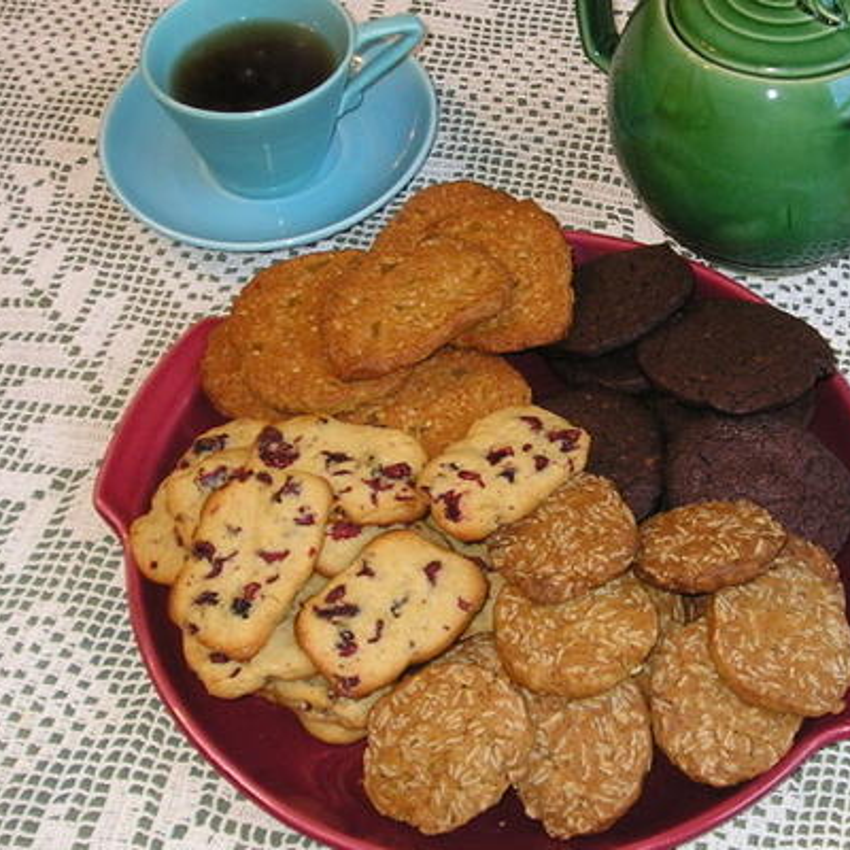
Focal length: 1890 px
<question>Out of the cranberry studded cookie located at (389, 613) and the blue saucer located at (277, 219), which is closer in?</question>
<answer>cranberry studded cookie</answer>
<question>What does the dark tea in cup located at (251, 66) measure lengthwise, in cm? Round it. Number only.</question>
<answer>8</answer>
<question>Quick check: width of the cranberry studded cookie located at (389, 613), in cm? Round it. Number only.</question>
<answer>4</answer>
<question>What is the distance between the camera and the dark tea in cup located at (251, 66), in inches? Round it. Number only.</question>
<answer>34</answer>
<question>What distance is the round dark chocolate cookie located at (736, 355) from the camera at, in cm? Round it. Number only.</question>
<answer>76</answer>
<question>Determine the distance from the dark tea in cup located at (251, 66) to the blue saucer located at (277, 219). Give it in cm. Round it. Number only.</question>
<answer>7</answer>
